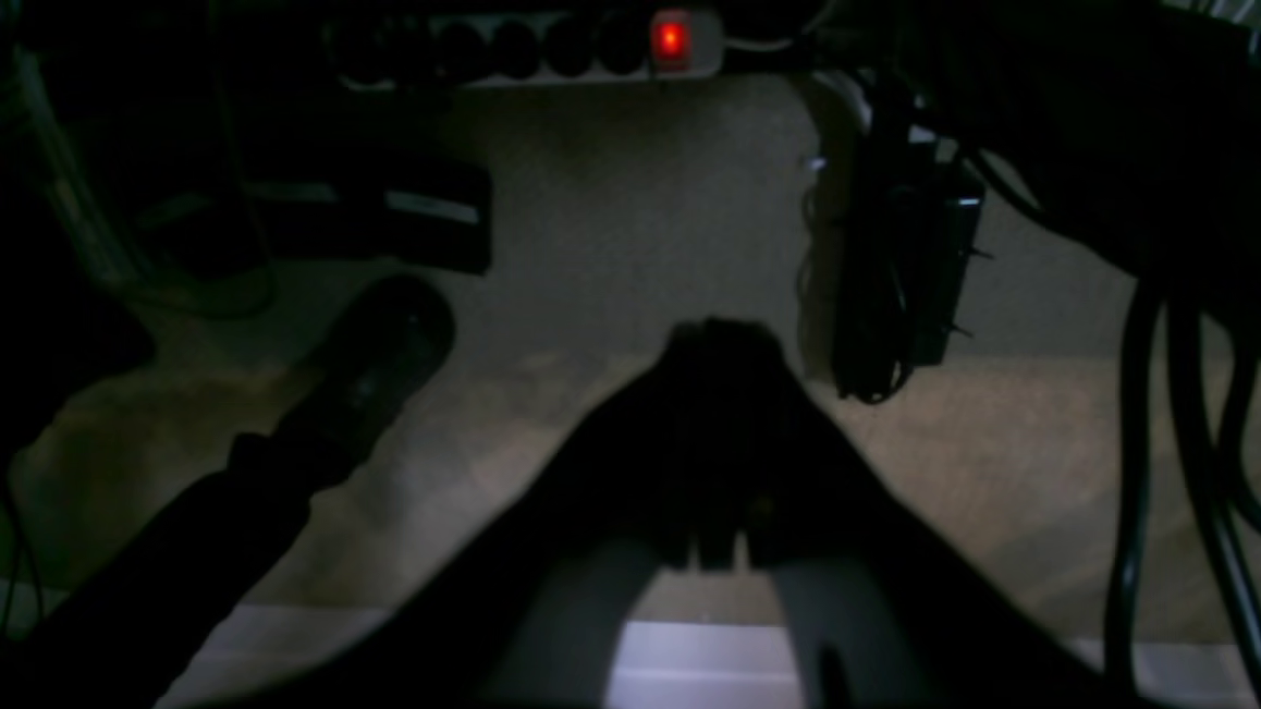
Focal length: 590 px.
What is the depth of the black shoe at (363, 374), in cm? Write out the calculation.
Real size ≈ 23.1 cm
Opposite edges: (314, 437), (432, 288)
Size in pixels = √((432 - 314)² + (437 - 288)²) = 190 px
Distance = focal length × real size / size in pixels = 590 × 23.1 / 190 = 71.7 cm
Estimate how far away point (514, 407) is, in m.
0.807
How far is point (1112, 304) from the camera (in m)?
0.691
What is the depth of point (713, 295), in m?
0.684
